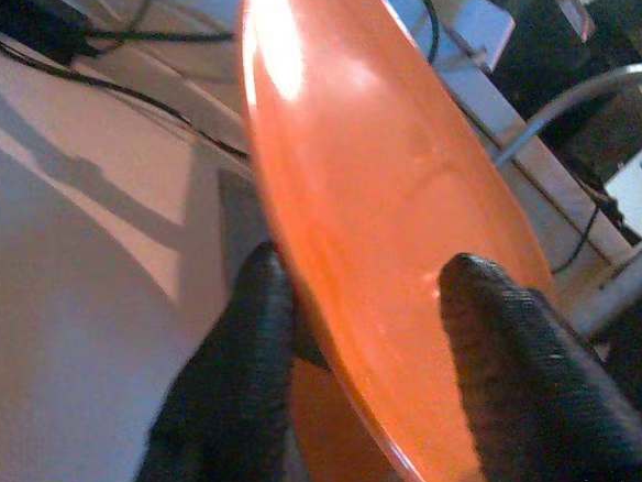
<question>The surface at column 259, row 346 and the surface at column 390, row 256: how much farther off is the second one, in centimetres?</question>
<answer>10.1</answer>
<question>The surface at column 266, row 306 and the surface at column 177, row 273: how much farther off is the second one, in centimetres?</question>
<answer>17.7</answer>
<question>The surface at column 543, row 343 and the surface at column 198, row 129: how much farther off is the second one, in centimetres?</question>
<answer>36.8</answer>
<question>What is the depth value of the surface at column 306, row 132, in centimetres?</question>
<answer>14.5</answer>
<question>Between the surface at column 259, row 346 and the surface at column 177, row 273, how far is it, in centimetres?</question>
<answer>19.8</answer>
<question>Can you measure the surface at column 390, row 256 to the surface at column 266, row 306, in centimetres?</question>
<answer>9.9</answer>
